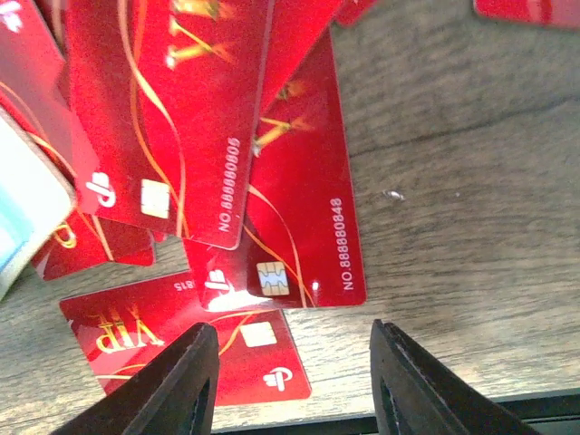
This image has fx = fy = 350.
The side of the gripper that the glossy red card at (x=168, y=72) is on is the left.
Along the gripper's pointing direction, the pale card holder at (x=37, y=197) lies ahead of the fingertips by 3.0cm.
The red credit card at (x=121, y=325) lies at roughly 12.8cm from the camera.
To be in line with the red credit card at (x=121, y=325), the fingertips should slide 6.3cm left.
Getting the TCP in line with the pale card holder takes 8.1cm left and 3.1cm up.
